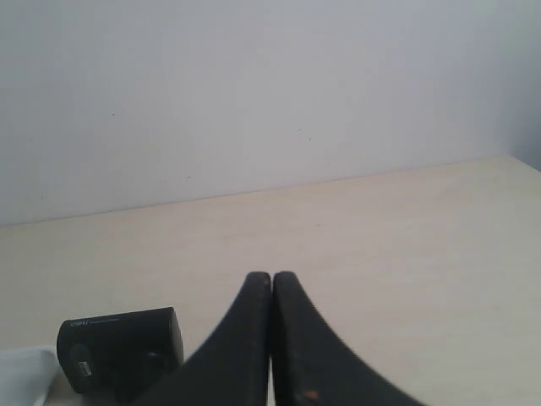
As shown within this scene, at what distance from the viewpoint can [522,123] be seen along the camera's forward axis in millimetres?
662

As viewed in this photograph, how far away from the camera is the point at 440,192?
0.607 metres

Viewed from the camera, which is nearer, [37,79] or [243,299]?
[243,299]

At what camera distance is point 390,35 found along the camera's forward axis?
1.931 ft

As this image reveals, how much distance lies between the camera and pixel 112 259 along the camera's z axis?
564 millimetres

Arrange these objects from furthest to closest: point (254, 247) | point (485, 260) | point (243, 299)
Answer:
1. point (254, 247)
2. point (485, 260)
3. point (243, 299)

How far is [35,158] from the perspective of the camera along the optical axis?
25.19 inches

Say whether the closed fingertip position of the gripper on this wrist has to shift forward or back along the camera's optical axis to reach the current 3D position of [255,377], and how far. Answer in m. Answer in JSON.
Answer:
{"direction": "back", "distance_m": 0.052}

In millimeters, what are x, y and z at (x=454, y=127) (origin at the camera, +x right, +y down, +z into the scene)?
(290, -92, 658)

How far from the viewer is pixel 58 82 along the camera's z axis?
590 millimetres

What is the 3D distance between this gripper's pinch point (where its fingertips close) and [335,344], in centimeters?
4.2

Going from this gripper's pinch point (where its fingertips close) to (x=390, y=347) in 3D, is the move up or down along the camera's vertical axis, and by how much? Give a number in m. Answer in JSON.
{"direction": "down", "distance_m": 0.109}

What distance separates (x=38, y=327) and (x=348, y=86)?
503mm

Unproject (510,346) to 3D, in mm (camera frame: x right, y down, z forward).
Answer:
(204, 135, 356)

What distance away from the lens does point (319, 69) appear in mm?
604

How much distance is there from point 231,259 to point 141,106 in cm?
26.6

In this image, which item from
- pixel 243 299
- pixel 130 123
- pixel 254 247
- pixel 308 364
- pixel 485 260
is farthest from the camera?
pixel 130 123

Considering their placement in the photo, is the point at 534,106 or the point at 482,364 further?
the point at 534,106

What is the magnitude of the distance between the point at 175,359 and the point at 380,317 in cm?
19.5

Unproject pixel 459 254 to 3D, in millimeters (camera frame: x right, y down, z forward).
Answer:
(215, 77, 475)

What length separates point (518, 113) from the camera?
65.5cm

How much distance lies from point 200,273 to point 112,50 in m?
0.328

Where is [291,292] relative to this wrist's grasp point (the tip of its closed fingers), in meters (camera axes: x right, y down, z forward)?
(0.004, -0.008, -0.019)

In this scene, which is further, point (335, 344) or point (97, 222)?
point (97, 222)

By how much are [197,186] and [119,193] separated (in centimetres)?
12.5

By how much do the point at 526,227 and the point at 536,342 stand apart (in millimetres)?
186

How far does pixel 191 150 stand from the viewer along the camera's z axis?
2.131 feet
